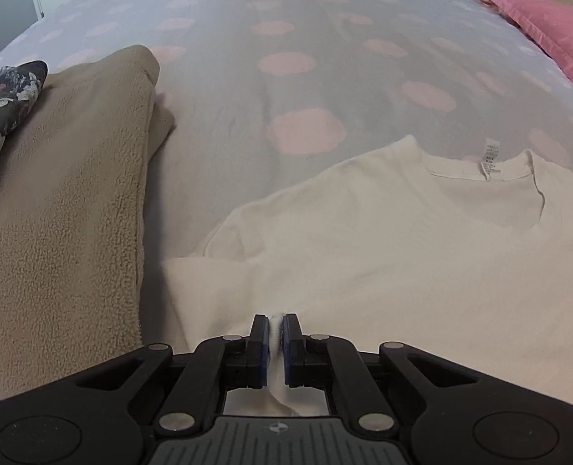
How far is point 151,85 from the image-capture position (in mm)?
243

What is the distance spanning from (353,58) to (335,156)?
0.227 metres

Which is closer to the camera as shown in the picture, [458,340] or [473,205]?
[458,340]

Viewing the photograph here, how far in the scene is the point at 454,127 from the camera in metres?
0.332

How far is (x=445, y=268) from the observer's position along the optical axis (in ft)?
0.708

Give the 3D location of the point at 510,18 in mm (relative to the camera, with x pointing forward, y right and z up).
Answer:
(799, 768, 738)

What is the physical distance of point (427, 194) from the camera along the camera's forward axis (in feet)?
0.845

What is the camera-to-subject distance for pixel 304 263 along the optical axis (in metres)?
0.210

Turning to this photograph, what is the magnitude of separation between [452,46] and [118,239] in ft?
2.134

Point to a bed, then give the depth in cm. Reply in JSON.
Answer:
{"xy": [230, 88], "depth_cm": 34.1}

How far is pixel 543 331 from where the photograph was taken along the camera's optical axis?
18.6 centimetres

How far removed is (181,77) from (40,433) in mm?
393

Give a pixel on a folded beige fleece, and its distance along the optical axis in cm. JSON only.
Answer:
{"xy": [61, 211], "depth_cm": 14.7}

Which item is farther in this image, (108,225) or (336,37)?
(336,37)

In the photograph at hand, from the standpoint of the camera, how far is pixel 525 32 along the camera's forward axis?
2.428 feet

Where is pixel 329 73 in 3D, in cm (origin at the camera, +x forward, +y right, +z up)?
(37.7, 5.2, 19.1)

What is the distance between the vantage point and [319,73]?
1.232 feet

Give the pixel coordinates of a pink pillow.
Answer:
(571,43)

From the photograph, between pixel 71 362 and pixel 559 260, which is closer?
pixel 71 362

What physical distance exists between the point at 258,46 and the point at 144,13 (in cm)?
34.3

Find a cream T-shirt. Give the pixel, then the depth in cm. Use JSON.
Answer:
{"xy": [435, 248], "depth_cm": 22.6}
